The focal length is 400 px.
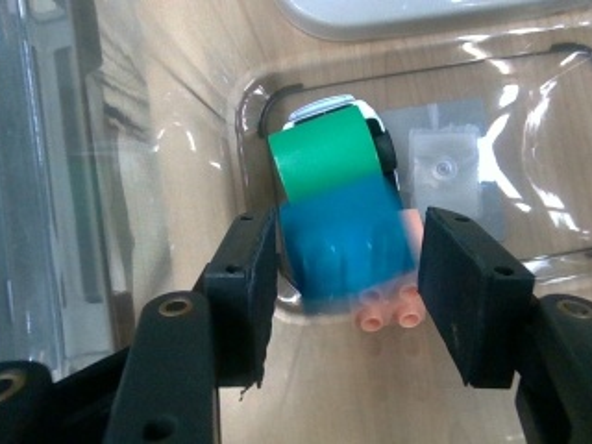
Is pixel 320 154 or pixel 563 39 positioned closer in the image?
pixel 320 154

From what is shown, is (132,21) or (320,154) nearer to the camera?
(320,154)

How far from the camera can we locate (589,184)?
7.40 inches

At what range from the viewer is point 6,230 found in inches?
3.61

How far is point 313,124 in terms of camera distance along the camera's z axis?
14.9 centimetres

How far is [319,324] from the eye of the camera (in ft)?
0.646

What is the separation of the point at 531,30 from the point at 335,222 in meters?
0.147

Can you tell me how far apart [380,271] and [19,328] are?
10.2cm

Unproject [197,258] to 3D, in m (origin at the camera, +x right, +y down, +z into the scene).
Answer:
(-0.049, 0.018, 0.203)

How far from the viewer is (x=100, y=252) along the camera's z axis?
0.096 meters

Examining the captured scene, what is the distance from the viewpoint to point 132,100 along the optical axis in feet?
0.679

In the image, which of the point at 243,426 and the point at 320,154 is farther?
the point at 243,426

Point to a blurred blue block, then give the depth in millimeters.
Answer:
(339, 237), 138 millimeters

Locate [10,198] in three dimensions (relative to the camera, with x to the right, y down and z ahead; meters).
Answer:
(-0.064, -0.005, 0.092)

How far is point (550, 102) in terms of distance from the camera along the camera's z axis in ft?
0.623

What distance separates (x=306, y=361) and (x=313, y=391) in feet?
0.049

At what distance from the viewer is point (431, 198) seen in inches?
7.55

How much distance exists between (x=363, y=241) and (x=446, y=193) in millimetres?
76

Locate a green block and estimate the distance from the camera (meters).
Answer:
[320,158], 0.146 meters
